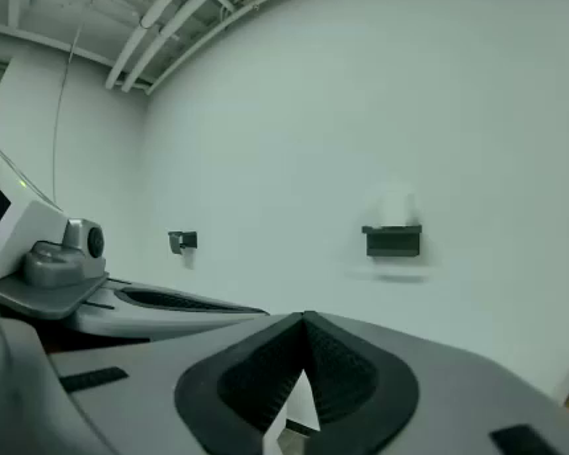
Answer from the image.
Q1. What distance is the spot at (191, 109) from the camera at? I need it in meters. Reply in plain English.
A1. About 1.23 metres.

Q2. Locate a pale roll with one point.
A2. (393, 208)

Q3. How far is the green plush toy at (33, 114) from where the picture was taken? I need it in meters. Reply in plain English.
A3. I don't see any green plush toy in this image.

